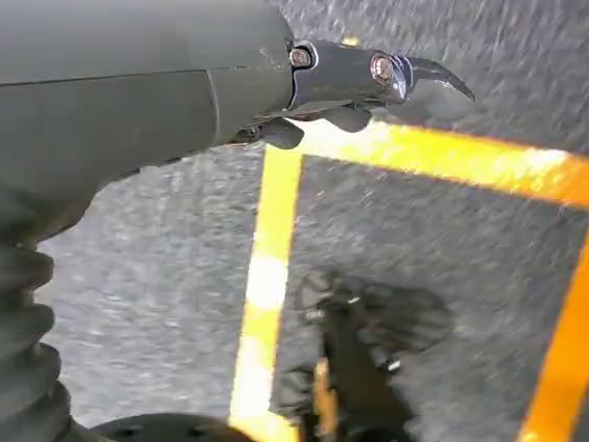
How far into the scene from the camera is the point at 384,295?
582 millimetres

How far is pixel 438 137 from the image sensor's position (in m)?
0.532

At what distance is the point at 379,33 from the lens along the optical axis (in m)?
0.535

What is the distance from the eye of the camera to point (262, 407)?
0.681 meters

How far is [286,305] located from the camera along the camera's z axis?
0.640 meters
